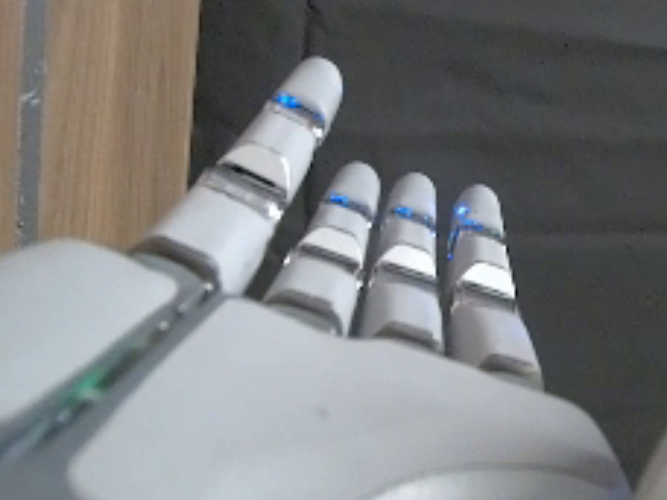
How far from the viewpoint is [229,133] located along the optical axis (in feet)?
2.069

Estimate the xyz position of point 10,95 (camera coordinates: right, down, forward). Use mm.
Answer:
(-108, -53, 271)

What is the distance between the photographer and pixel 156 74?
440mm

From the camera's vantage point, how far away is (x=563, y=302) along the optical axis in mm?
722

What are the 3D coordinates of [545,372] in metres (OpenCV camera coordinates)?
(0.251, 0.136, 0.745)

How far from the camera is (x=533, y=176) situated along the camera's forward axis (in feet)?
2.228

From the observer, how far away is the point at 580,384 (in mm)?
753

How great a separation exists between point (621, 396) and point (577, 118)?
0.334m

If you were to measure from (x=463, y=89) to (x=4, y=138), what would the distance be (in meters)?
0.460

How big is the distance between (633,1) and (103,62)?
54.6 cm

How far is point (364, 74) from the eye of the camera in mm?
631

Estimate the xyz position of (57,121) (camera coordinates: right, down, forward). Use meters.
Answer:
(-0.108, -0.052, 0.313)

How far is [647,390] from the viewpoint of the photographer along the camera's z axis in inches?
30.20

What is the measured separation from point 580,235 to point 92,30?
54.0 centimetres

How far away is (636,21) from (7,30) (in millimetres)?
607

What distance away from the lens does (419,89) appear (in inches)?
25.25

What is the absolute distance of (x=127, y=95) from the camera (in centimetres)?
39.1
